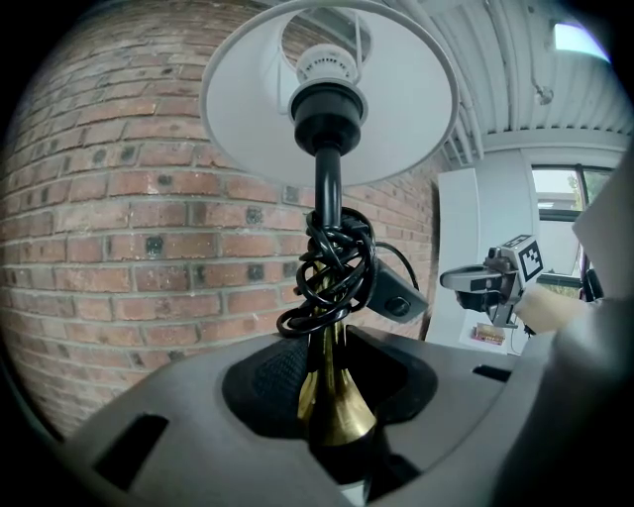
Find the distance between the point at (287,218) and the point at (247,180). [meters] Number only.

0.120

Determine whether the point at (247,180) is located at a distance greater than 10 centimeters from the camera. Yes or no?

Yes

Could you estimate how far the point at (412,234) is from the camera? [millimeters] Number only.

715

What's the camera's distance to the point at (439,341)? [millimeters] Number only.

833

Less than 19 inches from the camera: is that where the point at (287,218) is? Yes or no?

Yes

